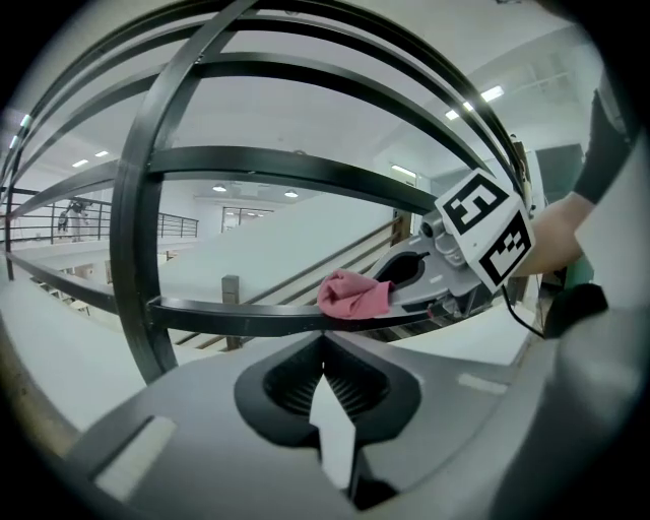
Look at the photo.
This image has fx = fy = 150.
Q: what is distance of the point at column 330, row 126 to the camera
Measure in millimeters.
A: Estimated at 2839mm.
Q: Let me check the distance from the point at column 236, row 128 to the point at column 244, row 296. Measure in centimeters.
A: Around 404.4cm.
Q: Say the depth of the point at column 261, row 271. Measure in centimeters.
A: I'd say 137.3cm.
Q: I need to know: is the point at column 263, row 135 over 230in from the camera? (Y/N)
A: N
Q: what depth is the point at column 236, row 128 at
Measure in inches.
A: Its depth is about 108.1in.
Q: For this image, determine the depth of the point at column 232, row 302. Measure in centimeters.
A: About 132.2cm from the camera.
